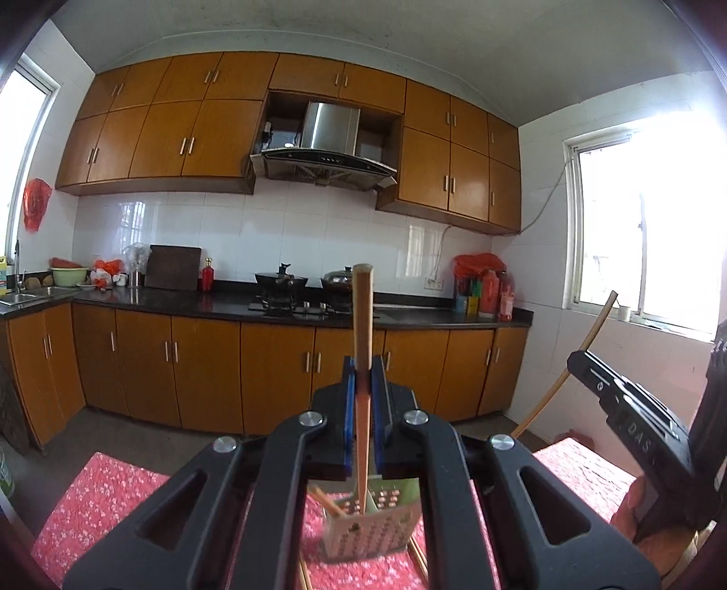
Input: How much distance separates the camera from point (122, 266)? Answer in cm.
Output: 144
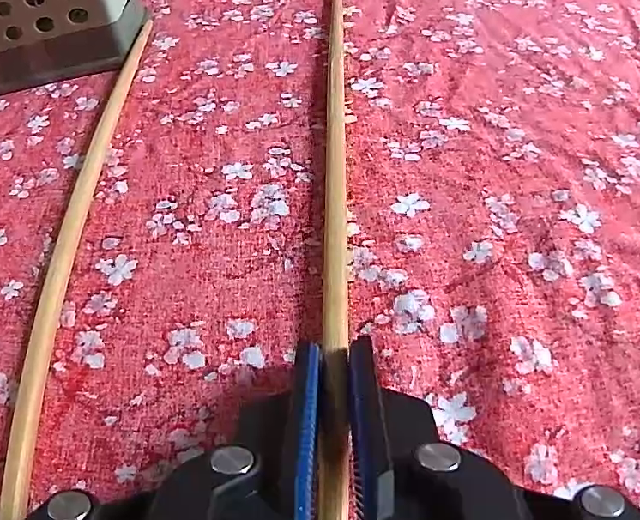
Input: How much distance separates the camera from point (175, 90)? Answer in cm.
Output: 21
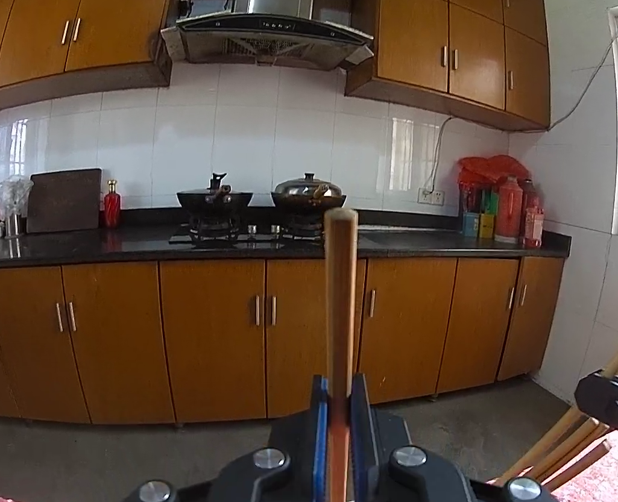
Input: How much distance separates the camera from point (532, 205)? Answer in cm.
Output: 167
